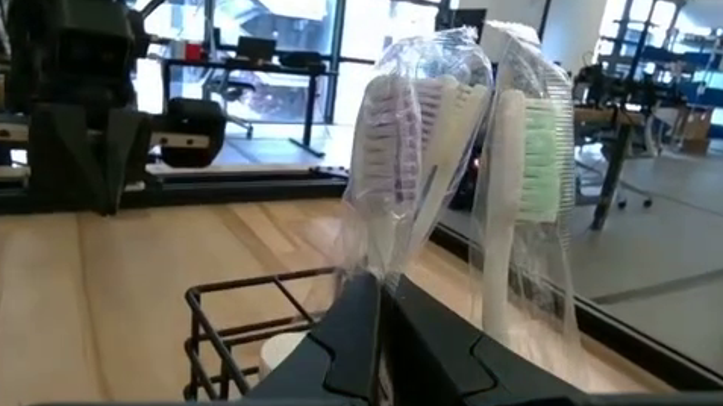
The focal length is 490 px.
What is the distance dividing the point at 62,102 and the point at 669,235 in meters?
3.98

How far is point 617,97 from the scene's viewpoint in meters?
3.22

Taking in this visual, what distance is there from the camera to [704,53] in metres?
4.89

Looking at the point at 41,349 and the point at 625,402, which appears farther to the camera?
the point at 41,349

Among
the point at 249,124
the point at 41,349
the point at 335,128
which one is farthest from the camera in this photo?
the point at 335,128

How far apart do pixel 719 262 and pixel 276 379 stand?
3780mm

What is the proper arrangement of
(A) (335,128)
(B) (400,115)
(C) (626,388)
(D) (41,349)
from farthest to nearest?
(A) (335,128), (C) (626,388), (D) (41,349), (B) (400,115)

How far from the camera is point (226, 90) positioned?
410.2cm

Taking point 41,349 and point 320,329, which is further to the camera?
point 41,349

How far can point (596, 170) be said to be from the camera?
3.91 meters

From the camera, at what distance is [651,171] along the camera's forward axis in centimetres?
477.9

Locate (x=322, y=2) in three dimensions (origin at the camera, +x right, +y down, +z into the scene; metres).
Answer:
(-0.364, -1.830, 4.529)

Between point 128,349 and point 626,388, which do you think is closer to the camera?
point 128,349

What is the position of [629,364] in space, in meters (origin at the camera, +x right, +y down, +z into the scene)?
(0.199, 0.120, 0.369)

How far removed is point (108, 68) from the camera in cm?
33.7

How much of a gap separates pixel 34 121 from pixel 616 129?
3.67 m

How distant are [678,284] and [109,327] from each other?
3.03 metres

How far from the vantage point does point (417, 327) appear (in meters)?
0.08

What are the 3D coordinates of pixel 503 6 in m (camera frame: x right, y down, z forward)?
(1.244, -1.719, 4.407)

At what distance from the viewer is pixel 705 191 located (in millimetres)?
4461

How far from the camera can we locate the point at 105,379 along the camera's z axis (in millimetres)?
274

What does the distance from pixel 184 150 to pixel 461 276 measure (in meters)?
0.28

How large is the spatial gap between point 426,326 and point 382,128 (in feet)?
0.15
